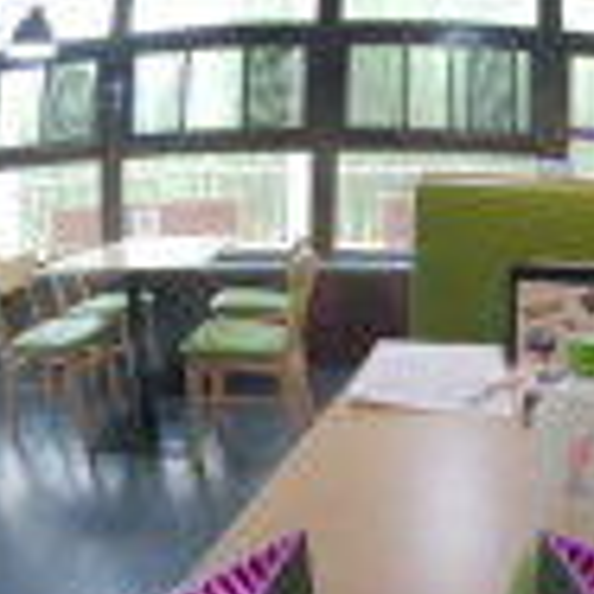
Q: Which has the larger distance to the camera, the round wooden table seen at (x=418, y=520) or the spot at pixel (x=67, y=424)?
A: the spot at pixel (x=67, y=424)
Q: Give me the direct distance from the round wooden table seen at (x=418, y=520) to the spot at pixel (x=60, y=316). Use cm.
A: 265 centimetres
Q: Tell me how far it is between the spot at pixel (x=571, y=124) and the spot at pixel (x=207, y=533). Use cm.
A: 285 centimetres
Q: The spot at pixel (x=584, y=22) is how far from the camera in cm?
A: 274 centimetres
Q: How much distance separates the camera from the spot at pixel (x=207, y=533) in cm?
A: 180 centimetres
Q: Ranking the spot at pixel (x=60, y=316) and the spot at pixel (x=207, y=137) by distance from the camera, which comes out farther?
A: the spot at pixel (x=207, y=137)
